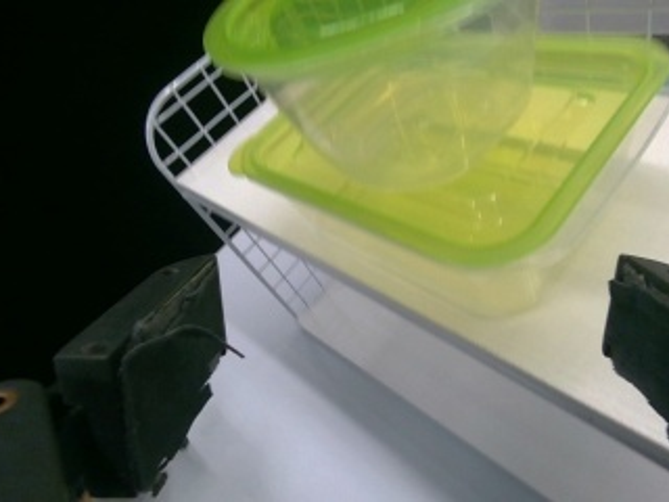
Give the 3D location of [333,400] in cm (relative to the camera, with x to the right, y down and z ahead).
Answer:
(0.0, 13.1, 40.0)

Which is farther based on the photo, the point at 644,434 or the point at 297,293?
the point at 297,293

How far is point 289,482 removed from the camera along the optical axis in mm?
372

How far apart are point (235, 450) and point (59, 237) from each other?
81.0 cm

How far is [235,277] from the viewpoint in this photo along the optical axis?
22.50 inches

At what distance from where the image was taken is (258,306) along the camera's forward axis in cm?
51.8

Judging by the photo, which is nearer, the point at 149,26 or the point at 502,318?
the point at 502,318

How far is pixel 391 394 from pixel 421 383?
0.034 m

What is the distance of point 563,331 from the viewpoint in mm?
145

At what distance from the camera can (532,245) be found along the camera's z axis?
113 mm

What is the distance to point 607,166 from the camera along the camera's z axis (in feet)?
0.401

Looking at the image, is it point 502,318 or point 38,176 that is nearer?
point 502,318

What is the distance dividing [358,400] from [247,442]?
4.28 inches

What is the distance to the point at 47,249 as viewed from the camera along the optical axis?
3.320 ft

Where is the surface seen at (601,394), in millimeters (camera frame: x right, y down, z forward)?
(79, 43, 128)

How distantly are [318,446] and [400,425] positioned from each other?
0.072 m

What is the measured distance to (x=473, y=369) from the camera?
1.127ft

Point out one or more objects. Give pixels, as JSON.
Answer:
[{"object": "square box", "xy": [477, 199]}, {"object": "clear tub", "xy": [404, 95]}]
